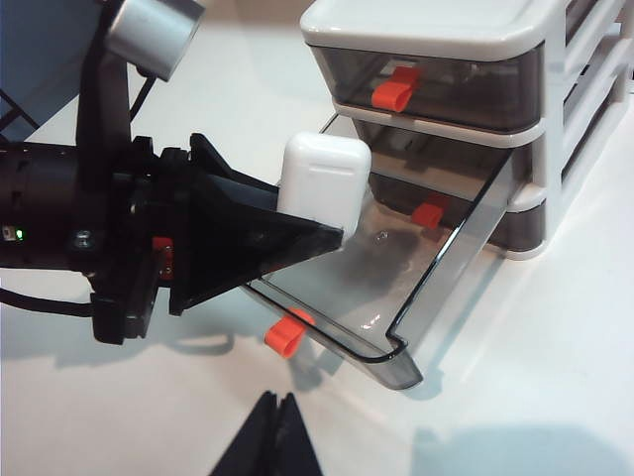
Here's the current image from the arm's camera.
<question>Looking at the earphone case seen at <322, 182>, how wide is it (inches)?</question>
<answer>1.6 in</answer>
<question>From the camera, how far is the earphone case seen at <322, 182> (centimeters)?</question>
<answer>21.4 cm</answer>
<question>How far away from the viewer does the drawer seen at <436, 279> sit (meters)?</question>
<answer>0.202 m</answer>
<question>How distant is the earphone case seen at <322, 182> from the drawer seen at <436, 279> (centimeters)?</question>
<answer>6.9 cm</answer>
